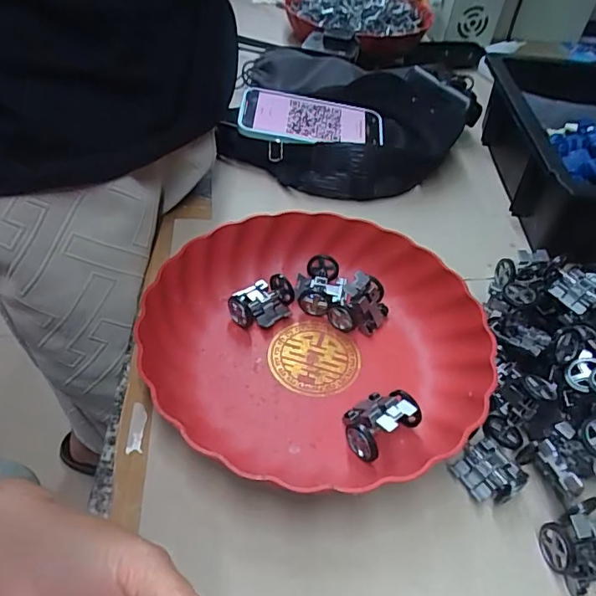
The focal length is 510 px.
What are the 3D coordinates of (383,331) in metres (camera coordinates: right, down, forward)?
(0.072, 0.028, 0.429)

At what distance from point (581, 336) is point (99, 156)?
36.5cm

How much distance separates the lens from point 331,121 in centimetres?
61.6

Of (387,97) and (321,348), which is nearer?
(321,348)

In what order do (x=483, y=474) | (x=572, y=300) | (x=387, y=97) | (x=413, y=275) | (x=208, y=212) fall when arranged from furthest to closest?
(x=387, y=97), (x=208, y=212), (x=413, y=275), (x=572, y=300), (x=483, y=474)

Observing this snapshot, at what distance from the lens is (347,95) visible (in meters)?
0.692

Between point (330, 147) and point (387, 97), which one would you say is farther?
point (387, 97)

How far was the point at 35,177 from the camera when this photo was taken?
372 mm

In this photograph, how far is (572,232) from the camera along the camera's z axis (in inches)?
18.44

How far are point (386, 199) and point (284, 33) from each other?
49.7 cm

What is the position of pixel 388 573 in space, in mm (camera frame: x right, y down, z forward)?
(53, 161, 300)

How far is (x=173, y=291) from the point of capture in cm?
39.6

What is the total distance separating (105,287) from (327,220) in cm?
19.7

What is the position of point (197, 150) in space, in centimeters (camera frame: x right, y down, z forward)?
(-9.1, -13.5, 47.0)

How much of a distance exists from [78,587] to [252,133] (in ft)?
1.561

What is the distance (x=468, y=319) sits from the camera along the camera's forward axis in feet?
1.289

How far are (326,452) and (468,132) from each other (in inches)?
19.28

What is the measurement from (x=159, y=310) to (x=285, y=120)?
0.323 metres

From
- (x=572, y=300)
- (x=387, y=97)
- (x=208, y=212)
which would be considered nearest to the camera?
(x=572, y=300)

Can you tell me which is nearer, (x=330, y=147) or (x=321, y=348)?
(x=321, y=348)

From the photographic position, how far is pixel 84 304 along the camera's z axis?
0.423 metres

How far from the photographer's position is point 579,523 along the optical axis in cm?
29.7

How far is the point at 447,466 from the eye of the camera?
346 millimetres
